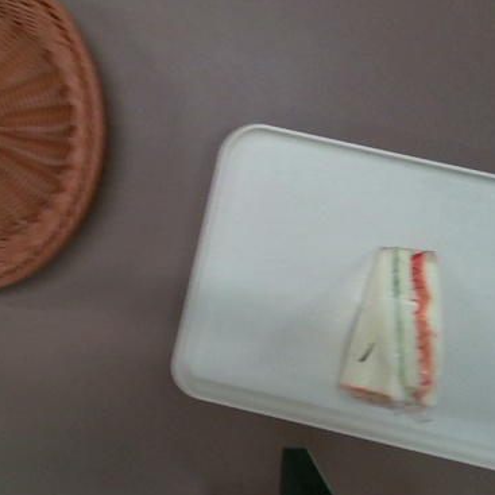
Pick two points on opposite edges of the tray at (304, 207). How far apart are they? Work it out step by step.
True size ~ 27.0 cm
Edge pixels: (368, 439), (432, 162)
Size in the image = sqrt((432 - 368)**2 + (439 - 162)**2) = 284 px
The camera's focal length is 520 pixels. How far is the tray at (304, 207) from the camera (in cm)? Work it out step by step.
Depth = focal length * true size / size in the image = 520 * 27.0 / 284 = 49.4 cm
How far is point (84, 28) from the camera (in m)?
0.464
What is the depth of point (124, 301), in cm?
51.6
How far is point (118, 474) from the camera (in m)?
0.560
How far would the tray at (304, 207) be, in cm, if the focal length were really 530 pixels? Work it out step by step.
Depth = focal length * true size / size in the image = 530 * 27.0 / 284 = 50.4 cm
